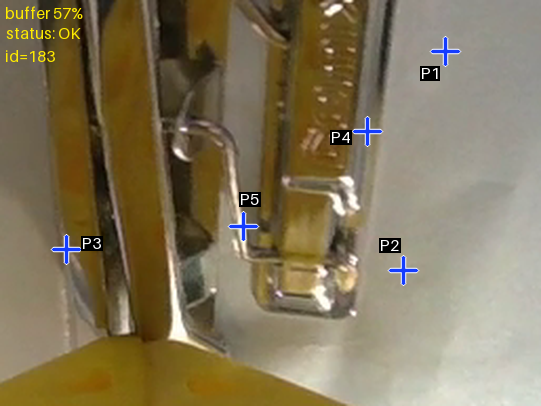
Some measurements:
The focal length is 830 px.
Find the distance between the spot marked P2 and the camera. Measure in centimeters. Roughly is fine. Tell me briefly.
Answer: That's 10 cm.
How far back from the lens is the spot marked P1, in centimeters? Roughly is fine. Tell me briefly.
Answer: I'd say 8 cm.
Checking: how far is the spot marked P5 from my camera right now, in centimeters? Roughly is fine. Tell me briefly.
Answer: Depth: 9 cm.
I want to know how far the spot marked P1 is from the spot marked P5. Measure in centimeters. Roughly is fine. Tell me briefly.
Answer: It comes to 3 cm.
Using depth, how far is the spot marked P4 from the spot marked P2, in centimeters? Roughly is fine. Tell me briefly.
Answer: ~2 cm
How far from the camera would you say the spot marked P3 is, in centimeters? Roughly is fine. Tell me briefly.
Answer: Depth: 9 cm.
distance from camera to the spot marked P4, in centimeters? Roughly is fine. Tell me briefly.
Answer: It's 8 cm away.
